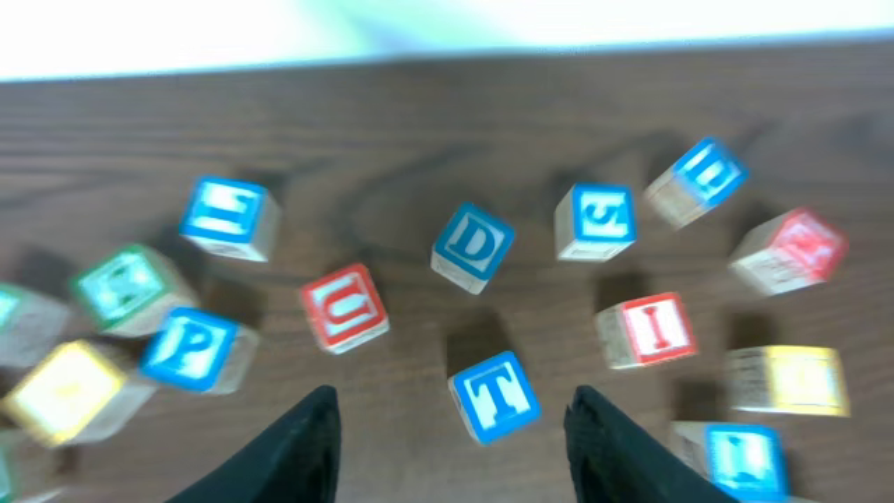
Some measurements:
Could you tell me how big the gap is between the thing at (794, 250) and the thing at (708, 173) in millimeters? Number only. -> 25
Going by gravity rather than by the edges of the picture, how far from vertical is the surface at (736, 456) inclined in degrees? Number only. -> 85
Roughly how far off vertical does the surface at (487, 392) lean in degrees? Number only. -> 88
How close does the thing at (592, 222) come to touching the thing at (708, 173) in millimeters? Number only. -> 25
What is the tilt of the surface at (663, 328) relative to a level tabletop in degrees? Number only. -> 3
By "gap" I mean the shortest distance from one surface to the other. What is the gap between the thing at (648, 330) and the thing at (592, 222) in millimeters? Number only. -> 24
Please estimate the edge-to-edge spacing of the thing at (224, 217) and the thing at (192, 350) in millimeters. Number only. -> 29
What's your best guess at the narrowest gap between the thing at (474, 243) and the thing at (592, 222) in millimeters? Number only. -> 28
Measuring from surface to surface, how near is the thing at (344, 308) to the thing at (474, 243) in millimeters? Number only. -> 30
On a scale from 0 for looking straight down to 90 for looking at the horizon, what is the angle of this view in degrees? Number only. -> 17
